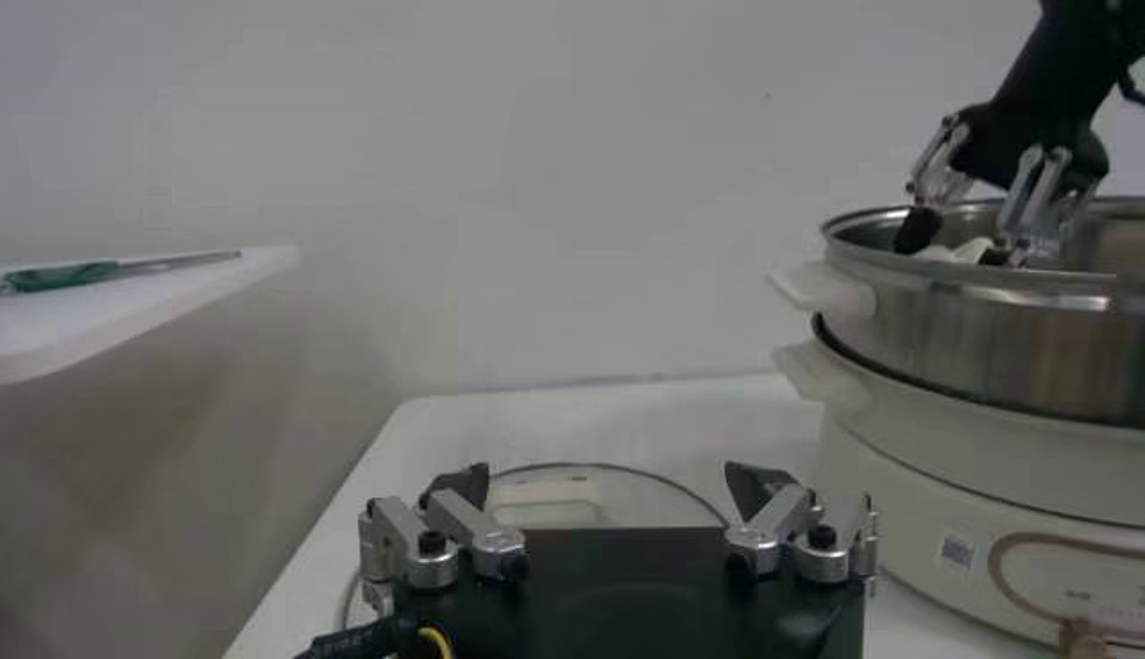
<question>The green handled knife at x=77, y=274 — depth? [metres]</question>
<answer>It's 0.488m away.</answer>
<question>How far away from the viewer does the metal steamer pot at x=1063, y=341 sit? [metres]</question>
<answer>The camera is 0.270m from the metal steamer pot at x=1063, y=341.</answer>
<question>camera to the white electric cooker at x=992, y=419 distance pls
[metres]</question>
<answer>0.301m or so.</answer>
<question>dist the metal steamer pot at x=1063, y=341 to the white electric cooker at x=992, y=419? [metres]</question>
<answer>Looks like 0.053m.</answer>
